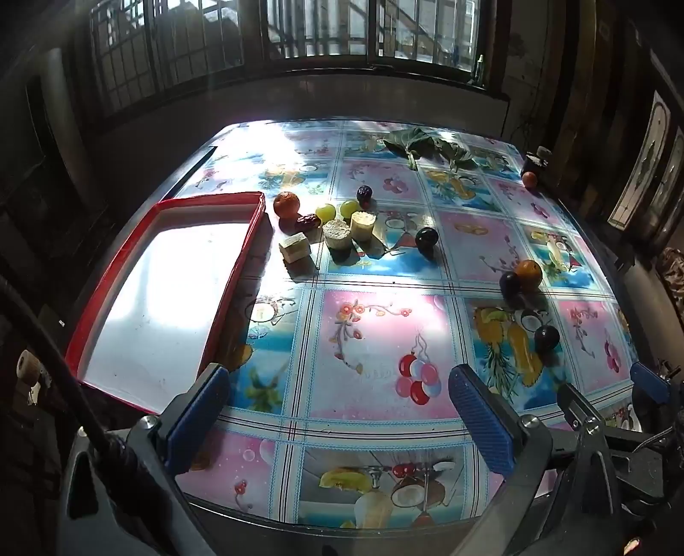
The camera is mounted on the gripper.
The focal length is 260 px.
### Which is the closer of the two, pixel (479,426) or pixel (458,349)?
Pixel (479,426)

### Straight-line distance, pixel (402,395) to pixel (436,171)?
About 0.410 m

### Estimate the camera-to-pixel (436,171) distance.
About 0.436 m

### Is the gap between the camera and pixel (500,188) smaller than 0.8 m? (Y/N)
Y

